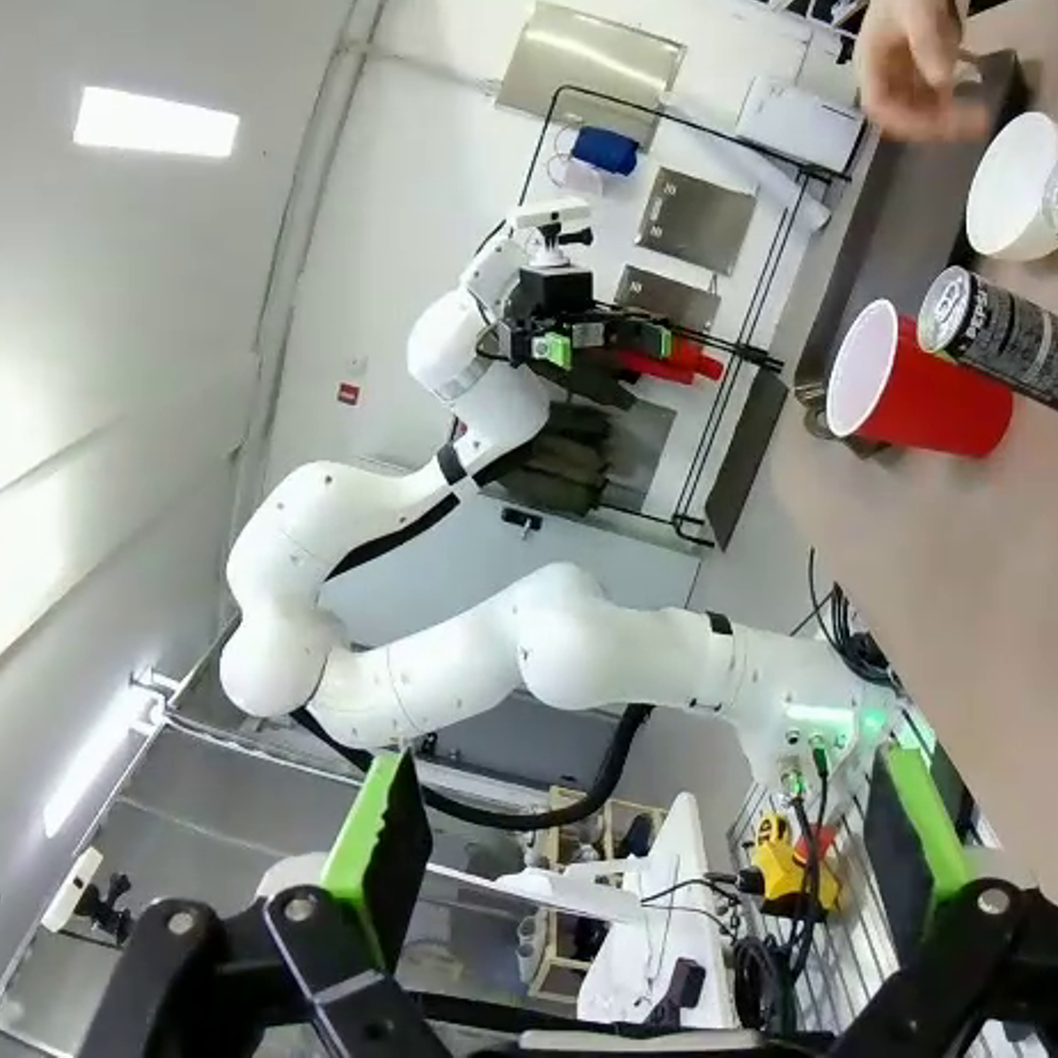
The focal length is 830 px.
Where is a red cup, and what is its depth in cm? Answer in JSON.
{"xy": [901, 395], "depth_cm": 50.4}
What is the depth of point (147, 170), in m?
2.06
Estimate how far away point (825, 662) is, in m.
0.90
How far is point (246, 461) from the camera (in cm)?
369.8
